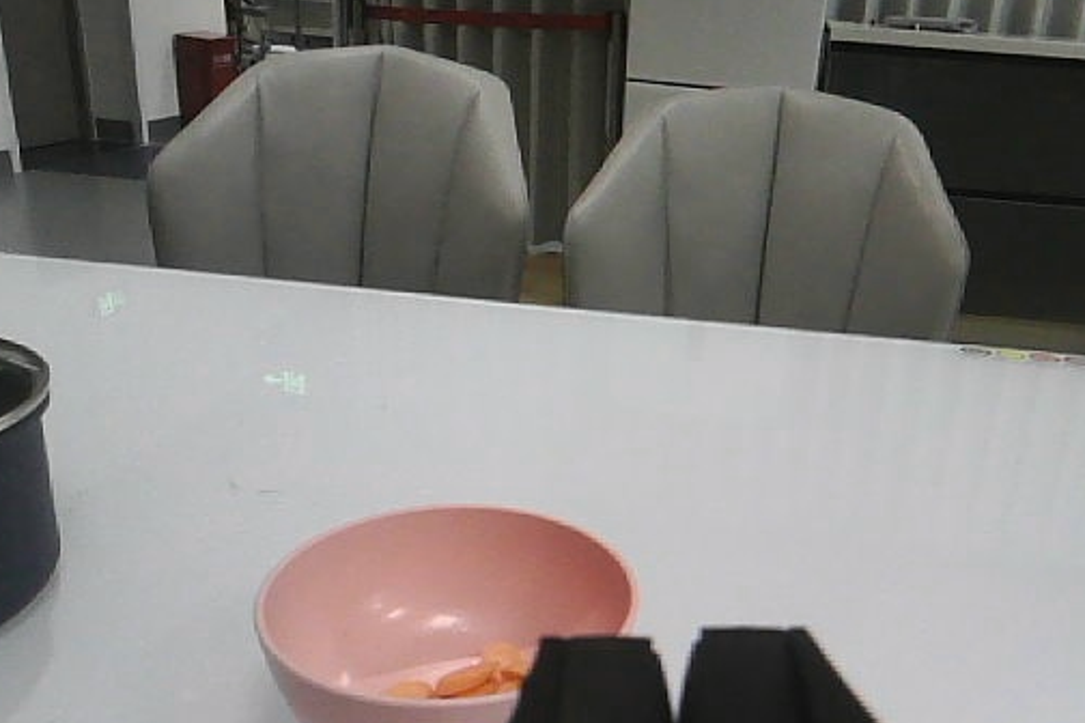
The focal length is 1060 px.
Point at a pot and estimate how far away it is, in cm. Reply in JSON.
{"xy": [13, 528], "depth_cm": 43.8}
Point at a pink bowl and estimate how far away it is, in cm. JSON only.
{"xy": [395, 597], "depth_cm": 43.0}
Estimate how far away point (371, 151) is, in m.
1.399
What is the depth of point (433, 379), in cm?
75.5
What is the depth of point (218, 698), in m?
0.414
